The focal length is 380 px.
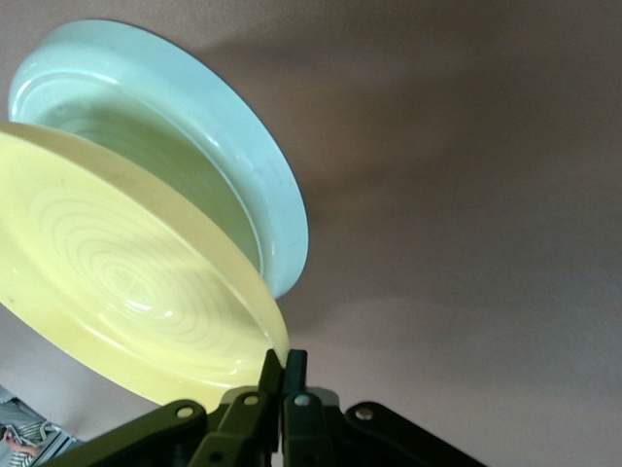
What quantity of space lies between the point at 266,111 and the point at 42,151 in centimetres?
8.0

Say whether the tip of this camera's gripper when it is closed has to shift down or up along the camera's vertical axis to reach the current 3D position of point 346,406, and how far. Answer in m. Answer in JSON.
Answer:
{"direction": "down", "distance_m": 0.072}

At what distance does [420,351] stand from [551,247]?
3.85 inches

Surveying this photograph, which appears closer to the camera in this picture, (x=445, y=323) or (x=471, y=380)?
(x=445, y=323)

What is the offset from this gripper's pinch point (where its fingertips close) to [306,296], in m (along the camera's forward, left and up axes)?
(0.058, -0.007, 0.024)

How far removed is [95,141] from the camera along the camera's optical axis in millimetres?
173

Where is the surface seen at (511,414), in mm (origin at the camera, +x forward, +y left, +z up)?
(217, -116, -105)

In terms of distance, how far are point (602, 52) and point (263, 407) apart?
14.0cm

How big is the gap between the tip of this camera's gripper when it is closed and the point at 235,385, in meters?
0.05

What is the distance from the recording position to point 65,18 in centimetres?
16.4

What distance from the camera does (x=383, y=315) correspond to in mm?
206

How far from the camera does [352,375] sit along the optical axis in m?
0.26

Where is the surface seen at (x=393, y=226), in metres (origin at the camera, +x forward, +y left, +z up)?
(0.166, -0.035, 0.004)

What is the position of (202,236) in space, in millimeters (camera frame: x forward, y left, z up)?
(117, 34, -1)

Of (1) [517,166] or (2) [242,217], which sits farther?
(2) [242,217]

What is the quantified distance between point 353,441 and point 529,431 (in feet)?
0.57

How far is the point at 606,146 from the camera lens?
116 mm

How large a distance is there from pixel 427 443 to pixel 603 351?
0.12m

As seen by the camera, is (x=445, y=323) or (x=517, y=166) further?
(x=445, y=323)

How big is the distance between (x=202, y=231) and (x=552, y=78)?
11.5 centimetres

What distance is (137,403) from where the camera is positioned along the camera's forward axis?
0.53 metres

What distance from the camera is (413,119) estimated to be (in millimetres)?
134

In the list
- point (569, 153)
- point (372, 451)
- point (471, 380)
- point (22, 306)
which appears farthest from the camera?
point (471, 380)

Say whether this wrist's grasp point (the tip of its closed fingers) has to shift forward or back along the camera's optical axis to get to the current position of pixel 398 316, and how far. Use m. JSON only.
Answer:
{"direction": "forward", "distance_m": 0.038}

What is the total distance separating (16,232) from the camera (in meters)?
0.17

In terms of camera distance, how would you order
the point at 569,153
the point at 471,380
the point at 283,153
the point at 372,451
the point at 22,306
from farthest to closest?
the point at 471,380 > the point at 22,306 > the point at 283,153 > the point at 569,153 > the point at 372,451

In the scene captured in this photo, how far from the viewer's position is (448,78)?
4.77 inches
